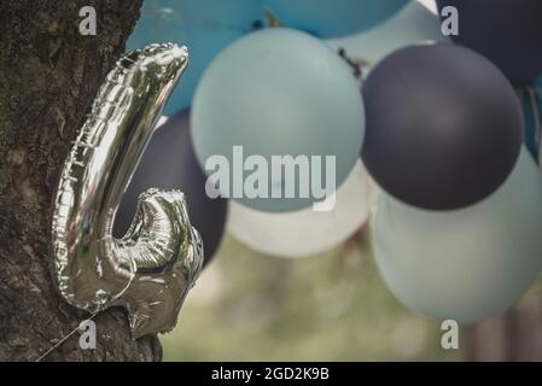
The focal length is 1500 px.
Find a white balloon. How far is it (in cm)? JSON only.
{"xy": [306, 221], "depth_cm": 242.2}
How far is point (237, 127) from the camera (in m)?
2.141
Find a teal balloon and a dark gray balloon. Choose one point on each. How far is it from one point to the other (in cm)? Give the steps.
Teal balloon: at (279, 110), depth ≈ 213.4 cm
Dark gray balloon: at (439, 126), depth ≈ 218.3 cm
Offset across the image ≈ 23.4 cm
Depth offset = 218.3 - 213.4 = 4.9 cm
Total distance = √(offset across the image² + depth offset²) = √(23.4² + 4.9²) = 23.9 cm
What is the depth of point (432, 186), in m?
2.195
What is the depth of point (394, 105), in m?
2.205
